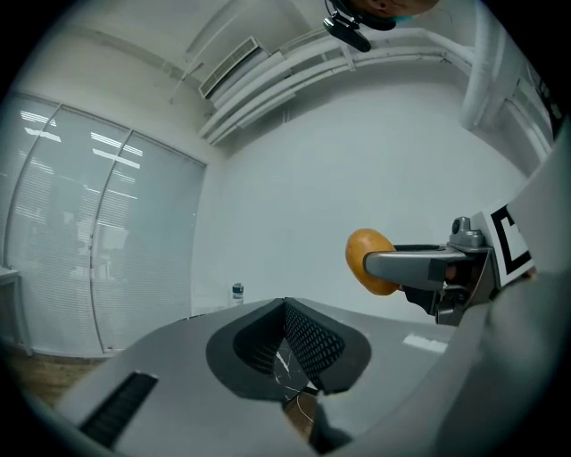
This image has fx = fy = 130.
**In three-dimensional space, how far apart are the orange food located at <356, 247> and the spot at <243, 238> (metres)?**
Roughly 1.284 m

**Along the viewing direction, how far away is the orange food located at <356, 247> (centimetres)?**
Roughly 15.1 cm

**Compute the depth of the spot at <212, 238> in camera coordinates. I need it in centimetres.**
Roughly 167.0 cm

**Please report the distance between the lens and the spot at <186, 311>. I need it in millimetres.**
Roughly 1257 mm

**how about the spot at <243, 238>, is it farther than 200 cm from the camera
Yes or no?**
No

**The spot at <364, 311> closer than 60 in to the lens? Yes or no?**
Yes

